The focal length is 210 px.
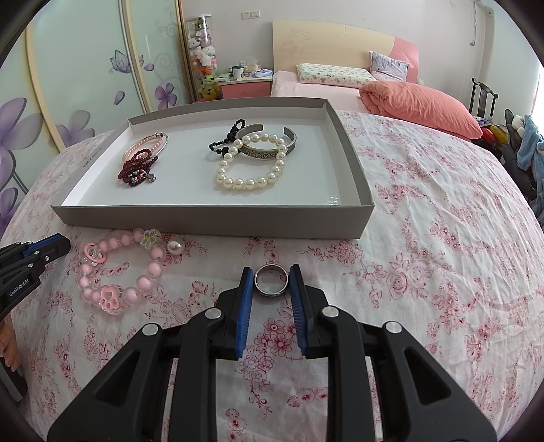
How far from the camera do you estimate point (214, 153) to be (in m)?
0.220

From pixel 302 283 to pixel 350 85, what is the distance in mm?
1737

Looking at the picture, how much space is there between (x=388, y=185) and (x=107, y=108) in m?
1.426

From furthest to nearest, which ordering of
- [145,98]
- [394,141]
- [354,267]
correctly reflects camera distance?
[145,98] → [394,141] → [354,267]

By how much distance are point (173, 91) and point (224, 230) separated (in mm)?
1988

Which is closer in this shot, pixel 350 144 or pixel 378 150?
pixel 350 144

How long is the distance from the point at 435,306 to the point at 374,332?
0.081 m

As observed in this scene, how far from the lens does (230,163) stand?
0.205 meters

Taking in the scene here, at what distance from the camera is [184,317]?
0.113m

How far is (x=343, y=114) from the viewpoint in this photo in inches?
11.39

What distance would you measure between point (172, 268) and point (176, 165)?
0.423ft

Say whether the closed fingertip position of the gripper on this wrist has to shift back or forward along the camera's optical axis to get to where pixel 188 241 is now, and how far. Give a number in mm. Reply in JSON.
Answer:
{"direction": "forward", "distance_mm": 19}

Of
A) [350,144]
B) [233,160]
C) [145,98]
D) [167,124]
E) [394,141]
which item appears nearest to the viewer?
[350,144]

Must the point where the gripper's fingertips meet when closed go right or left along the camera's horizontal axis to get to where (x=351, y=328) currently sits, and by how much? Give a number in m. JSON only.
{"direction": "right", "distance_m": 0.028}

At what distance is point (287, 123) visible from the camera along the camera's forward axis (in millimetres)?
256

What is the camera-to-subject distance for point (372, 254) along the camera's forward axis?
0.445ft

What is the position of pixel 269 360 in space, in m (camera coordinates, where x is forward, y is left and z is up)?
(0.096, 0.001, -0.076)

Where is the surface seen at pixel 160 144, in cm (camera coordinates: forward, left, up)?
(24.4, 15.1, 10.4)

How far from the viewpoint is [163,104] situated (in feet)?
4.541

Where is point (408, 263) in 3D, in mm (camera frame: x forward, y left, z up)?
(128, -100, -31)

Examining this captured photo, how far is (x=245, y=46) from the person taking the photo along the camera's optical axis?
149.1 centimetres

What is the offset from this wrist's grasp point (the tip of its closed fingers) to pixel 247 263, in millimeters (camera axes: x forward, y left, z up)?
(7, 17, 8)

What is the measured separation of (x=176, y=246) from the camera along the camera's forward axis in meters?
0.138

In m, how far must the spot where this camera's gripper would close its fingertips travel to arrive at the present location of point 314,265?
0.028

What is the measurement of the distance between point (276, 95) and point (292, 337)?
4.638 ft

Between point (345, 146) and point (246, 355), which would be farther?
point (345, 146)

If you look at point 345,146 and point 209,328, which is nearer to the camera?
point 209,328
